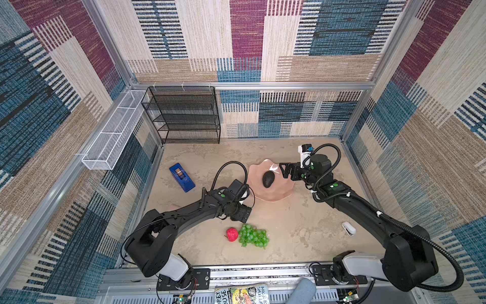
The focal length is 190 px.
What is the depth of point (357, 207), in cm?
53.1
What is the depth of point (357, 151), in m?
1.14
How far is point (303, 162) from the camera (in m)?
0.74
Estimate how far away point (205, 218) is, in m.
0.57
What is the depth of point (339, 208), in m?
0.59
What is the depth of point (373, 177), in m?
1.00
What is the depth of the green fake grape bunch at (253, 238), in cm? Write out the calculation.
Endpoints: (238, 234), (268, 241)
Real size ~ 13.1 cm
Size in pixels = sqrt((268 - 238)**2 + (241 - 234)**2) = 31 px
Distance from the camera = focal length * real size / size in pixels = 190 * 13.1 / 31 = 80.3 cm
